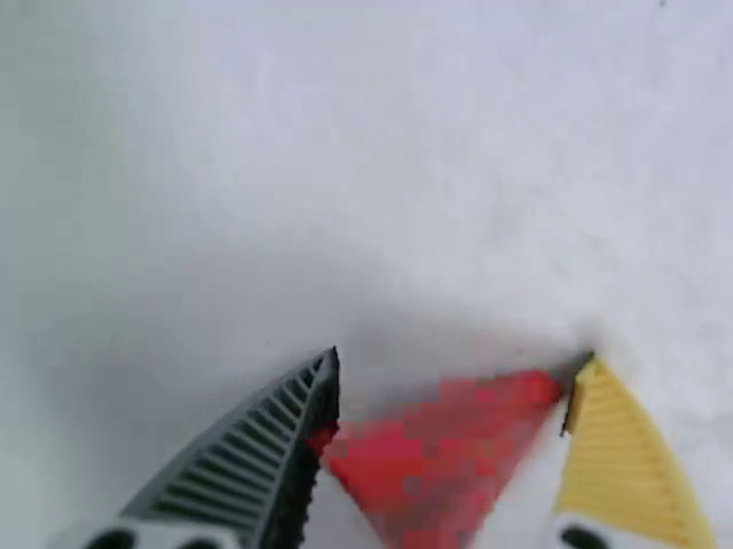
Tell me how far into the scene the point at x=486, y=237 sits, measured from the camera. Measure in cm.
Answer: Depth: 10.5 centimetres.
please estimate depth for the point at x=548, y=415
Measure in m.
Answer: Estimated at 0.112 metres.
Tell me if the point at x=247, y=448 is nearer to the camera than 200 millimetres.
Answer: yes
